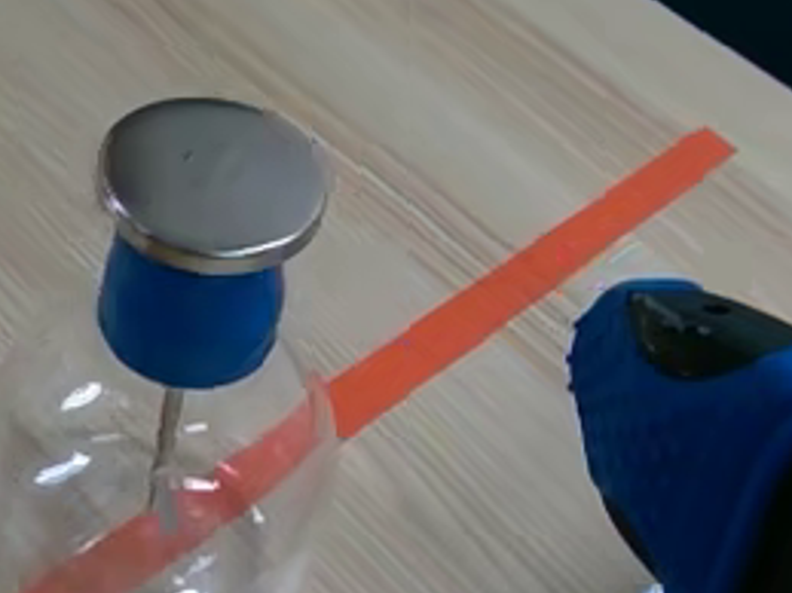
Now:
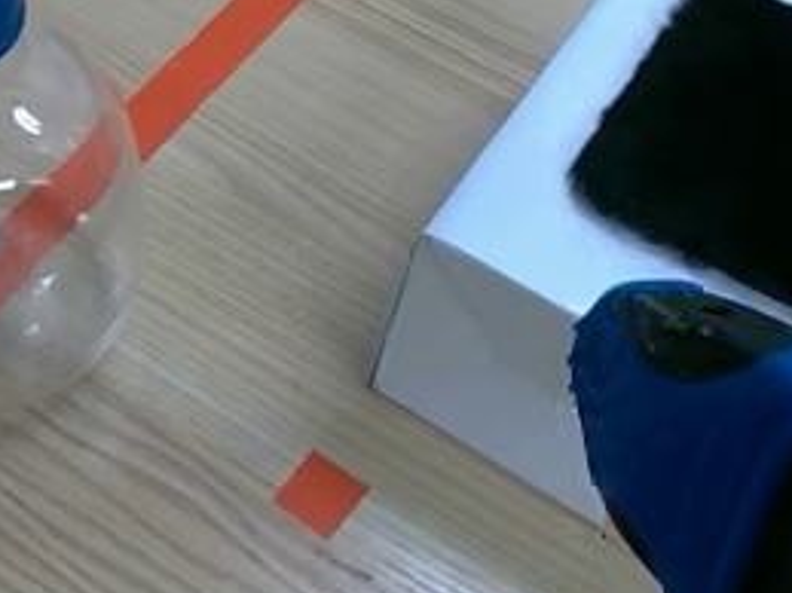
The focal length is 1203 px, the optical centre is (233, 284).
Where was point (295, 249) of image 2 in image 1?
[452, 584]
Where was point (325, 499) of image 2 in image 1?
out of view
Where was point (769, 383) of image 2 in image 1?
on the gripper
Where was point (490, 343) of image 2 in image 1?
out of view
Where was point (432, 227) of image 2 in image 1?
out of view
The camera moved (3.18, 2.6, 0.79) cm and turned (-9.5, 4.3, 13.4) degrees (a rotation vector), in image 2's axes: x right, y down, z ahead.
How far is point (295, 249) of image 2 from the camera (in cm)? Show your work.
In image 1: (452, 584)
Lens distortion: small
Without the rotation = (452, 584) rotated by (9.5, -4.3, -13.4) degrees = (395, 332)
Disparity in x = 395 − 295 = 100 px
Pixels from centre = 395 − 233 = 162 px
Depth = (focal length × move right − pixels from centre × move ahead) ÷ disparity = (1203 × 3.18 − 162 × 0.79) ÷ 100 = (3825.54 − 127.98) ÷ 100 = 3697.56 ÷ 100 = 37.0 cm
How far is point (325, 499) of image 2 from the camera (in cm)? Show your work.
In image 1: out of view, so can't triangulate
Estimated depth ≈ 32.5 cm
